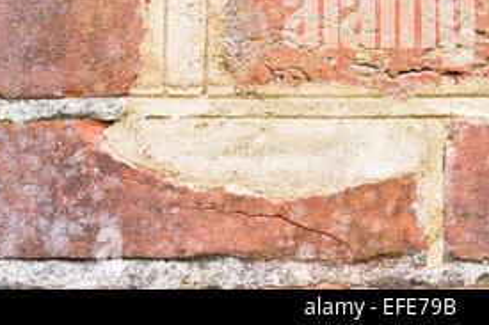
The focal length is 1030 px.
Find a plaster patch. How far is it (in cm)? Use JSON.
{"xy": [272, 153], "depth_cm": 48.5}
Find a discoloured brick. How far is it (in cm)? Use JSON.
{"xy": [411, 61], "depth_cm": 48.4}
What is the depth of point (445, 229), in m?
0.489
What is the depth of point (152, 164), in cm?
48.6
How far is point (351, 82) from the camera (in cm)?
48.5
